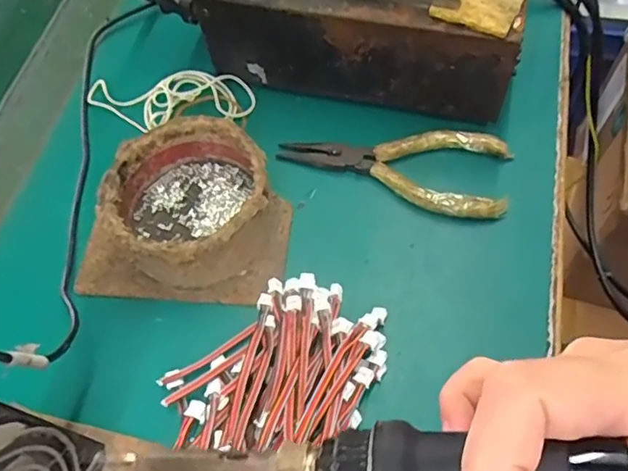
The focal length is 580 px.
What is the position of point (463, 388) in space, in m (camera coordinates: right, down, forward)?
(0.050, 0.051, 0.191)

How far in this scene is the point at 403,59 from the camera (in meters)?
0.318

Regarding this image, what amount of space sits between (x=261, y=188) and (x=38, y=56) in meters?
0.213

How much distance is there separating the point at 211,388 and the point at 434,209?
0.150 metres

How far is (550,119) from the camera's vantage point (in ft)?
1.157

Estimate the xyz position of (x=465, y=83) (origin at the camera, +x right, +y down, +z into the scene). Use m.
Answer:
(0.085, -0.085, 0.321)

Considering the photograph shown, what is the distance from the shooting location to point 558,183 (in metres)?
0.329

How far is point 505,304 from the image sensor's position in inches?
11.65

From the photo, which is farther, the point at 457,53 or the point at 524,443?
the point at 457,53

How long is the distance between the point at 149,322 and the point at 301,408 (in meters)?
0.098

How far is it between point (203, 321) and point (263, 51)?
160 millimetres

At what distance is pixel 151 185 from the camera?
13.37 inches

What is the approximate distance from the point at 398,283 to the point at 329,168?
0.268 feet

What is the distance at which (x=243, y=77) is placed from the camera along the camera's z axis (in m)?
0.366

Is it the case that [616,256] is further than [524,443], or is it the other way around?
[616,256]

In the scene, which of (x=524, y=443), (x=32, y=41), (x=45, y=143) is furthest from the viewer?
(x=32, y=41)

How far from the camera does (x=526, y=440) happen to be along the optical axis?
0.126 metres

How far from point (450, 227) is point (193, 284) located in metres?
0.143

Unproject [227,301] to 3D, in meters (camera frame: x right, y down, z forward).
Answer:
(-0.045, 0.034, 0.306)

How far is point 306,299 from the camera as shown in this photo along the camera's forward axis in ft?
0.954

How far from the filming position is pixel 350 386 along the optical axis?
265mm

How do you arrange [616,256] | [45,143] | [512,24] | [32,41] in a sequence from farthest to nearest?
1. [616,256]
2. [32,41]
3. [45,143]
4. [512,24]

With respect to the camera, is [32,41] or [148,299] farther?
[32,41]
